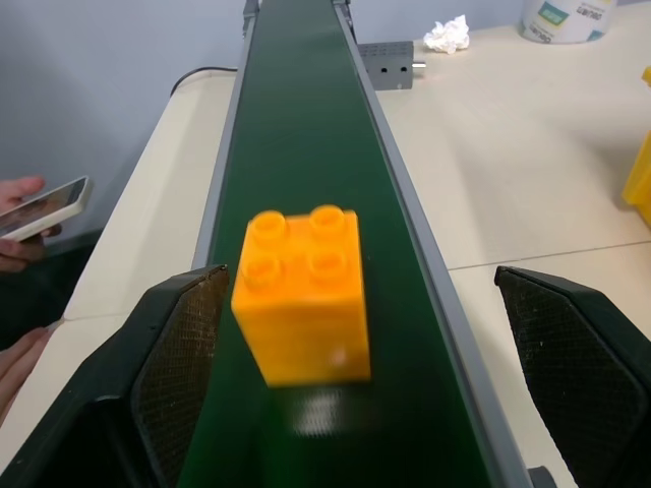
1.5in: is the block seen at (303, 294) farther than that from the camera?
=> Yep.
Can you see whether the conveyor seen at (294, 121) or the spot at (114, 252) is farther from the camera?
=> The spot at (114, 252).
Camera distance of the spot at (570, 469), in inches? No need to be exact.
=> ~3in.
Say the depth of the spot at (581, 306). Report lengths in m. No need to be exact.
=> ~0.07m.
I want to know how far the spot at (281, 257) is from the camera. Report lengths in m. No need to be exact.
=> ~0.10m.
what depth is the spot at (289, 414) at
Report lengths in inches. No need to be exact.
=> ~4in.
